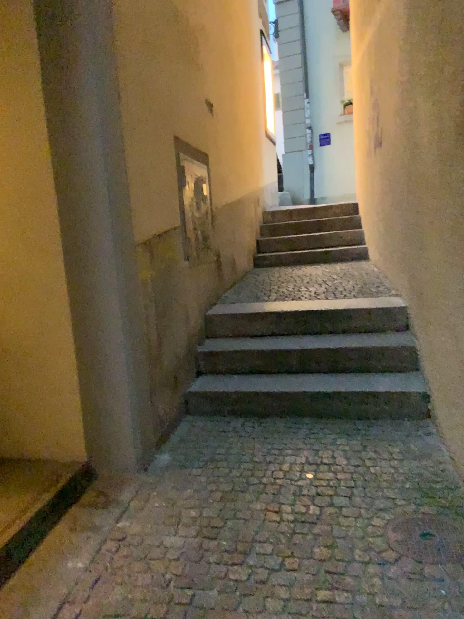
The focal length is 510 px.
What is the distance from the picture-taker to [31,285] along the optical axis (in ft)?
7.82

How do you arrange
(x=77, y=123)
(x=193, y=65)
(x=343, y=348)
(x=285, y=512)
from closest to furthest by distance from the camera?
(x=285, y=512) < (x=77, y=123) < (x=343, y=348) < (x=193, y=65)

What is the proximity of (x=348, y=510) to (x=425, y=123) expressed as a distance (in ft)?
5.83

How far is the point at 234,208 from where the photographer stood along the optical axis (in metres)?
4.77

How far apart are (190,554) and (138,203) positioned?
5.05ft

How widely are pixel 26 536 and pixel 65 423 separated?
2.13 ft

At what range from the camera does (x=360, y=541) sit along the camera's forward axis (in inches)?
71.5

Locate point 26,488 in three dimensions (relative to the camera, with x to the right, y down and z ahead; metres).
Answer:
(-0.88, 0.80, 2.21)

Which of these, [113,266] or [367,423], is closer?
[113,266]

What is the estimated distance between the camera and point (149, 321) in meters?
2.56

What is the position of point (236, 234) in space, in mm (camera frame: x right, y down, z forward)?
(56, -655, 4930)

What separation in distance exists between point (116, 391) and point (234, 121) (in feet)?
11.0

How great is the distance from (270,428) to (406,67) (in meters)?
2.23

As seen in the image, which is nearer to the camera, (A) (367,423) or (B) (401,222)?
(A) (367,423)

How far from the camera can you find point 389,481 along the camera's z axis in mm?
2225

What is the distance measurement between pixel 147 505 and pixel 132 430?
0.36 metres

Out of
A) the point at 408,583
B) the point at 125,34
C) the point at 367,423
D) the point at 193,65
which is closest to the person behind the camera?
the point at 408,583

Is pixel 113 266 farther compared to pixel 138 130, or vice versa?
pixel 138 130

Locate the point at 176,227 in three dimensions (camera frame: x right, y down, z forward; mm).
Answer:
(-324, -448, 3049)

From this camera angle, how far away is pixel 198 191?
3541 mm

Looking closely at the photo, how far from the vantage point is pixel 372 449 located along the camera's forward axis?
2531mm

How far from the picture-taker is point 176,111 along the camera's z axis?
311 cm

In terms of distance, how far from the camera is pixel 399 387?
2.92m
